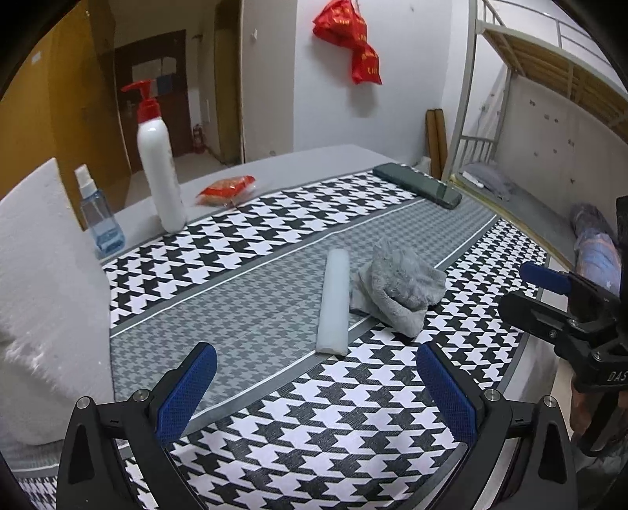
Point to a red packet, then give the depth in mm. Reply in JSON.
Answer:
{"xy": [228, 190], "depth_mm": 305}

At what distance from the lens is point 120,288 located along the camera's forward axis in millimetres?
202

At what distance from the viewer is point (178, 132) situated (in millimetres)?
2672

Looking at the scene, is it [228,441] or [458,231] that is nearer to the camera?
[228,441]

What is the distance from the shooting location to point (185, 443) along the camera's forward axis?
11.3 centimetres

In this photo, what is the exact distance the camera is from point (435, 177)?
201.0 centimetres

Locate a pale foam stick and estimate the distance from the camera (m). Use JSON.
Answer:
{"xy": [334, 302], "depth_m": 0.191}

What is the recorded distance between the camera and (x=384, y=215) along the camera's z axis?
1.023 feet

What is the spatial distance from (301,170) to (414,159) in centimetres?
199.0

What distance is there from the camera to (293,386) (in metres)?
0.15

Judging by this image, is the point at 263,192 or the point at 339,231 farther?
the point at 263,192

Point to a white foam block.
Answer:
[43, 298]

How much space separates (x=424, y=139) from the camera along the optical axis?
6.052 ft

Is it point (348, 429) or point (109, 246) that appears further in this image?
point (109, 246)

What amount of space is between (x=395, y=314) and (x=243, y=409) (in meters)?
0.13

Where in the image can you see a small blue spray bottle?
(98,220)

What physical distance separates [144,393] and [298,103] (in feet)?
4.59

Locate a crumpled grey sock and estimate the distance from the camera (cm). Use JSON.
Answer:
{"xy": [397, 288], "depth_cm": 17.4}

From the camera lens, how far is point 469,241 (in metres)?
0.28

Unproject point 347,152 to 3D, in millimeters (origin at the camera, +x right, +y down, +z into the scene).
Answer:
(75, -282, 510)

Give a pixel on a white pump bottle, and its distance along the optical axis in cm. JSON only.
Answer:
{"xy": [159, 173], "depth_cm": 21.3}

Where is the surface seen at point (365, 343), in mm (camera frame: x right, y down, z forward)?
(38, 54, 178)

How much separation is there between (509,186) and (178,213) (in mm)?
1885
